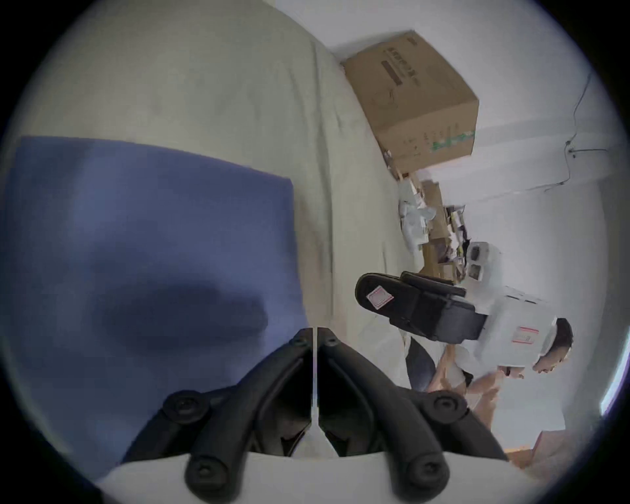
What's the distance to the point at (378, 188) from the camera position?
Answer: 47 centimetres.
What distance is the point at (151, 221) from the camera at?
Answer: 8 centimetres.
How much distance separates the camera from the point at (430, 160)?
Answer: 86 centimetres.
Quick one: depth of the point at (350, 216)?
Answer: 30 centimetres.
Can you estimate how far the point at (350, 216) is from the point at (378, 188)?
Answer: 24 centimetres.
